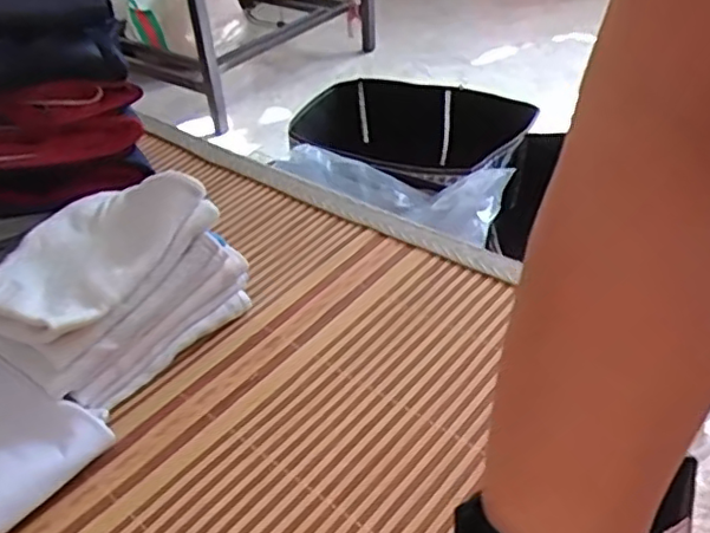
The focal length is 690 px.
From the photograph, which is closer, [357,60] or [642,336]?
[642,336]

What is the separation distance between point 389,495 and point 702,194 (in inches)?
9.61

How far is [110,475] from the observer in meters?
0.399

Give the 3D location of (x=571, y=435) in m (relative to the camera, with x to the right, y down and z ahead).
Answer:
(0.066, 0.052, 0.211)

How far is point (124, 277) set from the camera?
42.7cm

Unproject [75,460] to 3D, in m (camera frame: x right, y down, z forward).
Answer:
(-0.164, 0.113, 0.390)

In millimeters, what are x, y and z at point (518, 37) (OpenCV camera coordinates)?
(494, -695, 2172)

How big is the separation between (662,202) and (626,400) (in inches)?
2.34

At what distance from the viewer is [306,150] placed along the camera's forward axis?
131.1 cm

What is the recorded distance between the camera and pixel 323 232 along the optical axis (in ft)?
1.888

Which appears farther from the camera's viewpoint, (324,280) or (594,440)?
(324,280)

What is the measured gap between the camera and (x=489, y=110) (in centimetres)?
148.0

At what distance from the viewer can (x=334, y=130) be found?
1571mm

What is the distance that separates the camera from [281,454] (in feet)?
1.323

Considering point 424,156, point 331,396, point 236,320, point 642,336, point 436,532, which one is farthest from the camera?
point 424,156

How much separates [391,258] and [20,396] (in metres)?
0.278

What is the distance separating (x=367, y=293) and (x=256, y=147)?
144.2cm

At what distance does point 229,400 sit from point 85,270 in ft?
0.425

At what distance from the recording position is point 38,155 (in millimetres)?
517

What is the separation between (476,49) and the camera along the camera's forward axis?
214.3cm

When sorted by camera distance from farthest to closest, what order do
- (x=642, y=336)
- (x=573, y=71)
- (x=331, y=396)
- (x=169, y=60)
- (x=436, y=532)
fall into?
(x=169, y=60)
(x=573, y=71)
(x=331, y=396)
(x=436, y=532)
(x=642, y=336)

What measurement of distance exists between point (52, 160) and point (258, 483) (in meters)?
0.301

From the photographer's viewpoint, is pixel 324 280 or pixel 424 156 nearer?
pixel 324 280
